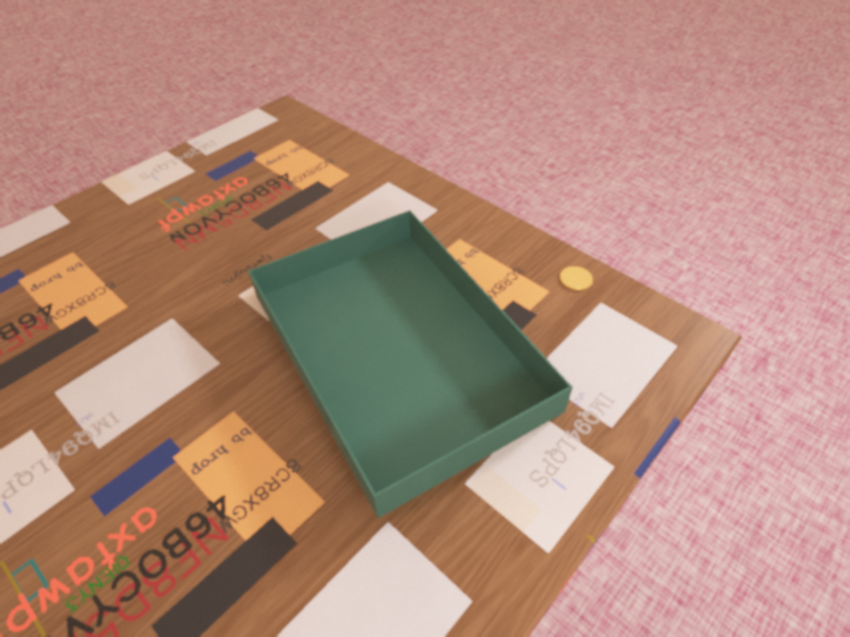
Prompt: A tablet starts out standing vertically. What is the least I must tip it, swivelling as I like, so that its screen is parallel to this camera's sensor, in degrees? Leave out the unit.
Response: 49

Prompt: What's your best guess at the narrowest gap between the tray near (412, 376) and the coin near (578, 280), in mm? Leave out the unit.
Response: 71

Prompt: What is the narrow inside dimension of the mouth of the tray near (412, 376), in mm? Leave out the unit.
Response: 130

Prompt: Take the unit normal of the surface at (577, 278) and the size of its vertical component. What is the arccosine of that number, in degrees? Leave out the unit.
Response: 0

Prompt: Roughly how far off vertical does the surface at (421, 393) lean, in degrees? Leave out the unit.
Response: 90

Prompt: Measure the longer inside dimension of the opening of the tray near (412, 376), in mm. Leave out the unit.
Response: 193

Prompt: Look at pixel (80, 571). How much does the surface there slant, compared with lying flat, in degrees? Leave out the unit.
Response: 0

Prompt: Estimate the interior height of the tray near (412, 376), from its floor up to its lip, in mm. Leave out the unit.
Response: 27

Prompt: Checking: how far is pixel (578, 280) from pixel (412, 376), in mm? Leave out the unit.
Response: 153

